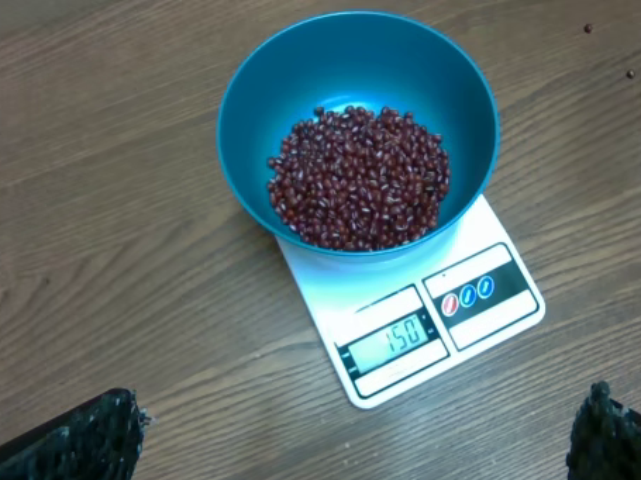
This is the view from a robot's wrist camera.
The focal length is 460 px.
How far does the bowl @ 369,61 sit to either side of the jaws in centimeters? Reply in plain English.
For the bowl @ 369,61: 0.4 centimetres to the right.
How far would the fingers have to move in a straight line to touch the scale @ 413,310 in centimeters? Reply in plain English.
About 22.7 centimetres straight-line.
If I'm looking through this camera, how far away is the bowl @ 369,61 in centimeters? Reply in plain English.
32.6 centimetres or so.
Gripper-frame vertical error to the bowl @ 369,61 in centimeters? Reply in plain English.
Jog 5.3 centimetres up.
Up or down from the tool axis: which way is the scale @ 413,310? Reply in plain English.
In the gripper frame, pointing straight at the scale @ 413,310 requires the gripper to move down.
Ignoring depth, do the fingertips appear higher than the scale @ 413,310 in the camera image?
No.
